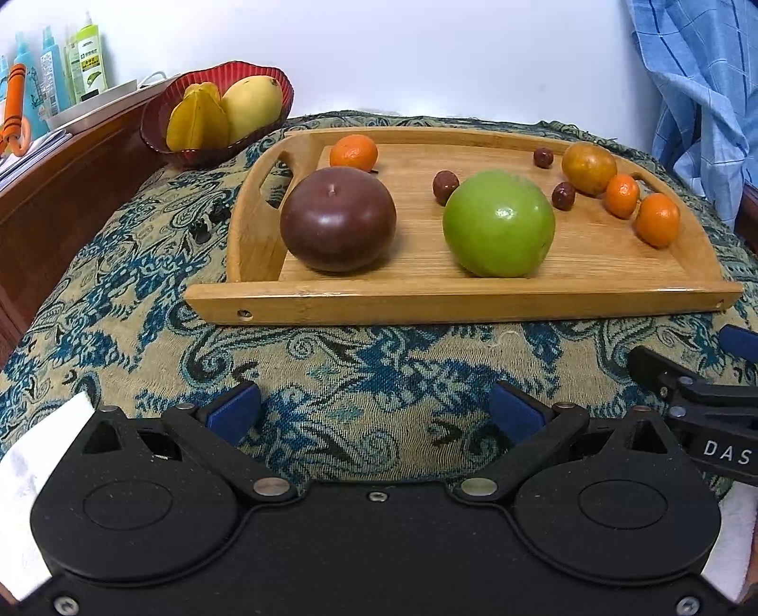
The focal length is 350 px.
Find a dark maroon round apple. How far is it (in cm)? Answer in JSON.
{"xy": [338, 219], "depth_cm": 17.4}
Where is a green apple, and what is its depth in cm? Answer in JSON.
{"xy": [498, 221], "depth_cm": 15.7}
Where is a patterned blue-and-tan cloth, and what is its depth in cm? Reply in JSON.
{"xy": [361, 403], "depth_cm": 15.3}
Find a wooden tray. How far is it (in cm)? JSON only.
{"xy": [598, 270], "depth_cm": 20.2}
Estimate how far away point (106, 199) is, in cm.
35.5
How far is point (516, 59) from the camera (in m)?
0.515
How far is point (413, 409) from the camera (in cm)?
15.1
